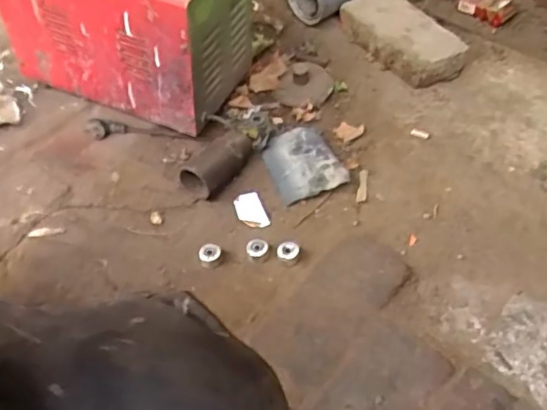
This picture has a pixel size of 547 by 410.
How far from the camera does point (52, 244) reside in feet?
2.854

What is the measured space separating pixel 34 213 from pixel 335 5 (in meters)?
0.709

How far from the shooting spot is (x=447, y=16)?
110.5cm

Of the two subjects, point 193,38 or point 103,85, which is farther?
point 103,85

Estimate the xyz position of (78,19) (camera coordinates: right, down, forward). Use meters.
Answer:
(-0.282, -0.270, 0.871)

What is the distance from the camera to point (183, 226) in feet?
2.869

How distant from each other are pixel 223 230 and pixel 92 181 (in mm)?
233

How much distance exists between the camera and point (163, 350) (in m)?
0.298

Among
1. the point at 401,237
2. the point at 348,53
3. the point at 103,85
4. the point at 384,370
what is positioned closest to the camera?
the point at 384,370

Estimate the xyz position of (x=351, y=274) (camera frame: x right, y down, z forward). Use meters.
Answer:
(0.108, 0.097, 0.794)

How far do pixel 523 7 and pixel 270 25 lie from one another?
1.592 feet

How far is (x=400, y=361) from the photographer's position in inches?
28.16

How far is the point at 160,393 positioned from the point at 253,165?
27.59 inches

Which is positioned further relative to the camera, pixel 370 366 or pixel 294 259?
pixel 294 259

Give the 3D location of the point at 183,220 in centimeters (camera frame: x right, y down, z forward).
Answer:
(-13.5, 2.4, 88.8)

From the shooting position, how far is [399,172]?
36.40 inches

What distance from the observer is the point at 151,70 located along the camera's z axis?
0.898 meters

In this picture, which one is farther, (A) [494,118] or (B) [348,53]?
(B) [348,53]

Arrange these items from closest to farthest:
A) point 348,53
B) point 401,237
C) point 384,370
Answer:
point 384,370
point 401,237
point 348,53

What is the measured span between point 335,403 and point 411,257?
251 millimetres

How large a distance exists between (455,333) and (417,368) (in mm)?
82

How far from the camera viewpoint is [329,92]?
3.395 ft

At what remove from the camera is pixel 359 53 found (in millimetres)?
1095
